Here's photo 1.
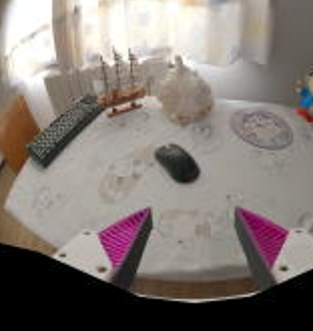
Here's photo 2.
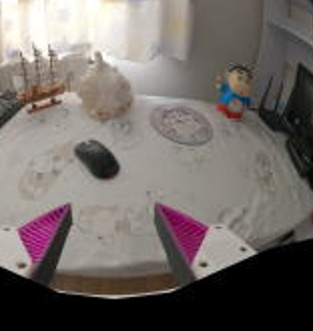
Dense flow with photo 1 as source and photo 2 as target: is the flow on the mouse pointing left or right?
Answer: left
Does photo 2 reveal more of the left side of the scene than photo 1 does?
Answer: no
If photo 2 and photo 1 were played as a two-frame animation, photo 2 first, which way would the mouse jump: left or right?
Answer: right
